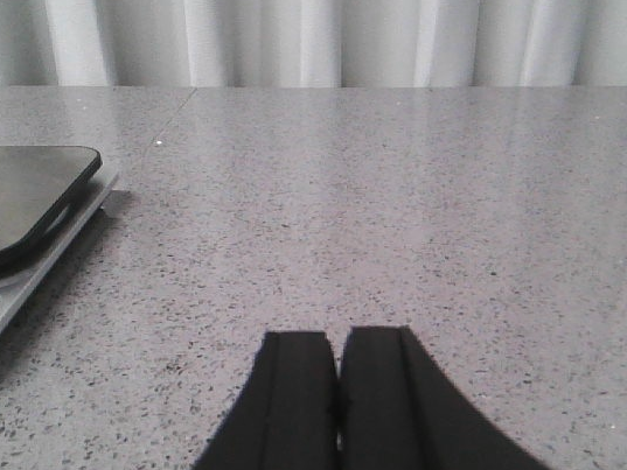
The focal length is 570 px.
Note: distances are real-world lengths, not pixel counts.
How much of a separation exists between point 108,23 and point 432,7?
1.213ft

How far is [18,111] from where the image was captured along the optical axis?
59.1 centimetres

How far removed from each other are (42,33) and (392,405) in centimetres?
73.2

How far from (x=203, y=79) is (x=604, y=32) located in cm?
47.2

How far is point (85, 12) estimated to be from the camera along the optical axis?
2.112ft

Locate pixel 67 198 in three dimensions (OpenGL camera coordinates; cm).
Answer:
(-13.4, 2.0, -31.6)

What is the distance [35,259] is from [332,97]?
1.376 ft

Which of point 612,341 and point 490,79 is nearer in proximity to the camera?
point 612,341

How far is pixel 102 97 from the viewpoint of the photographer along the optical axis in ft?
2.083

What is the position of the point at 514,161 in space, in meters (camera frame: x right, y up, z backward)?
(0.159, 0.058, -0.452)

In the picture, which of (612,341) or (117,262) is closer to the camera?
(612,341)

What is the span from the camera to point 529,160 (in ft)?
1.491

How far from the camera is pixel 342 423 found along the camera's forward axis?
0.278 ft

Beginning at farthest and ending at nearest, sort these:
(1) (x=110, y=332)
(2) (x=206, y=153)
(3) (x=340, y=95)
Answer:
1. (3) (x=340, y=95)
2. (2) (x=206, y=153)
3. (1) (x=110, y=332)

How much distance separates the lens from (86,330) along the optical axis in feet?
0.882

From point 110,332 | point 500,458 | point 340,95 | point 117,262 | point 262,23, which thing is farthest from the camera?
point 262,23

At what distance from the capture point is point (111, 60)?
67.5cm

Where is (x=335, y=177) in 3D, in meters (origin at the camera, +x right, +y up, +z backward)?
(0.017, 0.043, -0.427)

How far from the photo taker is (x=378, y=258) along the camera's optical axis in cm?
32.3

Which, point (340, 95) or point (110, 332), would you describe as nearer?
point (110, 332)

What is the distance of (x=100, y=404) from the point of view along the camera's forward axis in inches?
9.00

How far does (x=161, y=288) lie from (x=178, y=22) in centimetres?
47.0

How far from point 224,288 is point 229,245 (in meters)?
0.046
